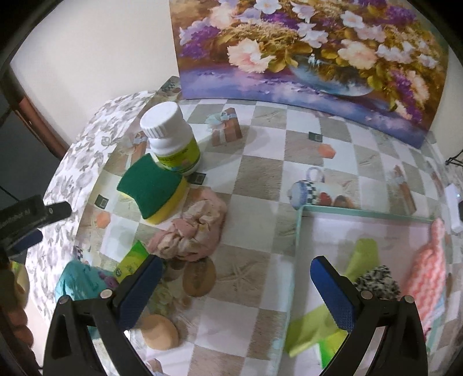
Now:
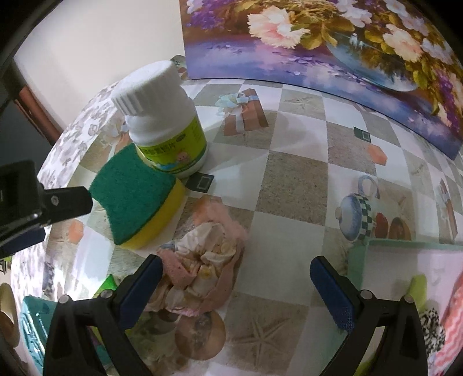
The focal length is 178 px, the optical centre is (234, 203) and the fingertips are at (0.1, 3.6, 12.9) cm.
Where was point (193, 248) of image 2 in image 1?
[195, 214]
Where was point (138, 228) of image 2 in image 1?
[158, 207]
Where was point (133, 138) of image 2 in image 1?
[154, 151]
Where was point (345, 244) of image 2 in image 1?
[294, 213]
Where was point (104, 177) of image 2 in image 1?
[129, 177]
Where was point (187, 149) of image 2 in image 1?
[188, 157]
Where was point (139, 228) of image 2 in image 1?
[159, 207]
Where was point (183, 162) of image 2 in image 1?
[185, 166]
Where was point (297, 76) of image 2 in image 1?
[267, 94]
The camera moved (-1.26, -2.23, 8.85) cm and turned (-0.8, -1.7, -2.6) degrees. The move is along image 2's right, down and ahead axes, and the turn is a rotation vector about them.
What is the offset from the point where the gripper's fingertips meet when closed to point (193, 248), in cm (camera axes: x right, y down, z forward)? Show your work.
Match in image 1: (195, 214)
Lens distortion: small
Corrected for the turn = (195, 214) rotated by (0.8, 1.7, 2.6) degrees = (200, 210)
Parallax in y = 210 - 248 = -38 px
Pixels from centre = 210 - 203 = 7 px
Depth = (focal length * move down - pixels from centre * move ahead) / parallax = (178 * (-2.23) - 7 * 8.85) / (-38) = (-396.94 - 61.95) / (-38) = -458.89 / (-38) = 12.1 cm
Right of the camera: about -2.9 cm
Down from the camera: about 3.2 cm
Offset = (right, down, depth) - fingertips = (-2.9, 3.2, 12.1) - (0.1, 3.6, 12.9) = (-3.0, -0.4, -0.8) cm
Would the fingertips close on that exact spot? maybe
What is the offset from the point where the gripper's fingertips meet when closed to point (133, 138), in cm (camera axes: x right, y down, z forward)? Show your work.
Match in image 1: (154, 151)
Lens distortion: too large to triangulate
Depth by eye: about 11.7 cm
Right of the camera: about -8.0 cm
Down from the camera: about -5.1 cm
Offset = (right, down, depth) - fingertips = (-8.0, -5.1, 11.7) - (0.1, 3.6, 12.9) = (-8.1, -8.7, -1.2) cm
Would the fingertips close on that exact spot? no
